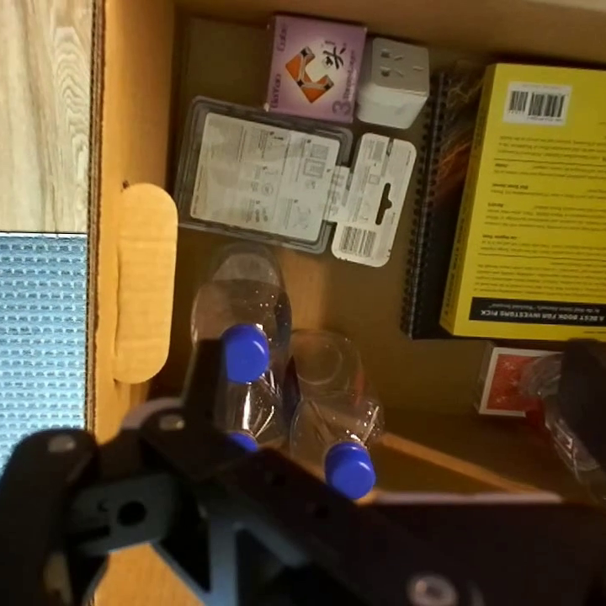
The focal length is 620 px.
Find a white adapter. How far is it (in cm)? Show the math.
Pixel: (394, 79)
Opposite edges: (386, 127), (403, 43)
Size in the image = √((403 - 386)² + (127 - 43)²) = 86 px
Real size ≈ 5.7 cm
Depth = focal length × real size / size in the image = 620 × 5.7 / 86 = 41.1 cm
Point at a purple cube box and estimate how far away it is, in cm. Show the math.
Pixel: (316, 67)
Opposite edges: (270, 62), (357, 75)
Size in the image = √((357 - 270)² + (75 - 62)²) = 88 px
Real size ≈ 5.9 cm
Depth = focal length × real size / size in the image = 620 × 5.9 / 88 = 41.6 cm
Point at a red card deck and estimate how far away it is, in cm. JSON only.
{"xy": [507, 380], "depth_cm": 54.3}
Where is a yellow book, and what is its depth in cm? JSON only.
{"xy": [557, 202], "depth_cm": 47.0}
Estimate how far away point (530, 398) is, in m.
0.55
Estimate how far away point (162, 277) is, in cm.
30.7
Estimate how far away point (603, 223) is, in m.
0.48
